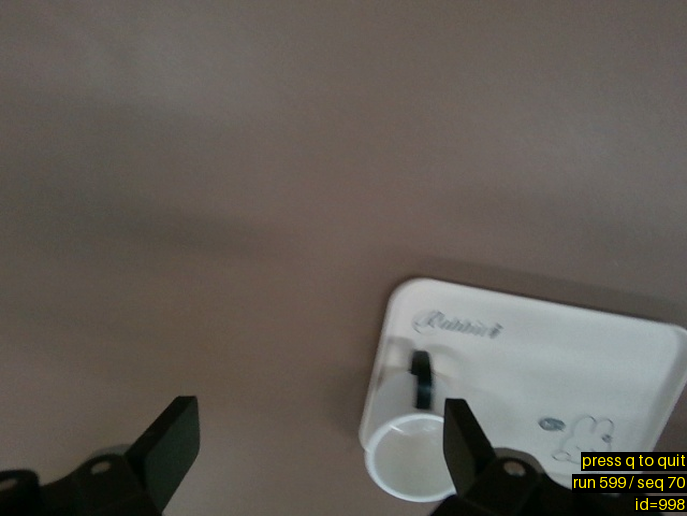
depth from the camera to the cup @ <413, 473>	40 cm
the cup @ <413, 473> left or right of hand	right
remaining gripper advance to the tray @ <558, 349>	25 cm
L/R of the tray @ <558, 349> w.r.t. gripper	right
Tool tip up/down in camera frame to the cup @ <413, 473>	down
